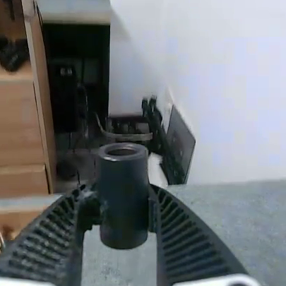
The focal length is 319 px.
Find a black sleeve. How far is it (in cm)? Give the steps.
Location: (124, 182)
Endpoints: (98, 196), (148, 196)
Apparent span = 148 - 98 = 50 px
True span ≈ 1.9 cm
Depth = focal length · true span / apparent span = 319 · 1.9 / 50 = 12.1 cm
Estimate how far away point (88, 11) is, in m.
1.246
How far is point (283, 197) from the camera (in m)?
0.527
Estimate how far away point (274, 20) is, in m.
0.667
